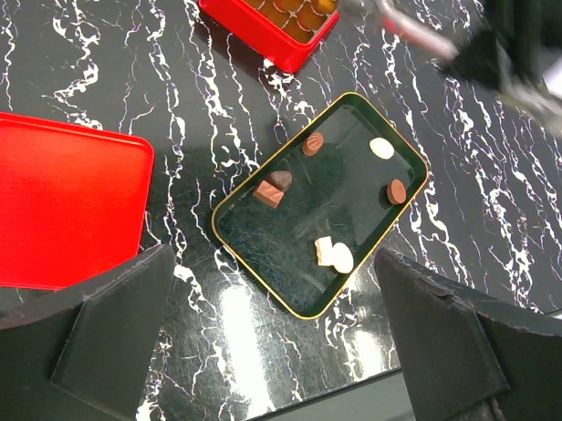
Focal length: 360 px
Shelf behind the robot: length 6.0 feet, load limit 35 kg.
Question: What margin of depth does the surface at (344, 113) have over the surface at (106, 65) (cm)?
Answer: Around 9.5 centimetres.

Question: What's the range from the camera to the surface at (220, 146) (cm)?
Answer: Around 47.0 centimetres.

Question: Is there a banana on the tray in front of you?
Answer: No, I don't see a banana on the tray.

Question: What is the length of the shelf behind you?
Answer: The shelf behind me is 6.0 feet long.

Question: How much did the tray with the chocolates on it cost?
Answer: I can't tell the tray's price from a photo.

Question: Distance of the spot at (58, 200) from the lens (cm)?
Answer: Around 39.0 centimetres.

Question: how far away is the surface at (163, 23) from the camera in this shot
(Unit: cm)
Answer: Around 49.4 centimetres.

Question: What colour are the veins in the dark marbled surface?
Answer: White

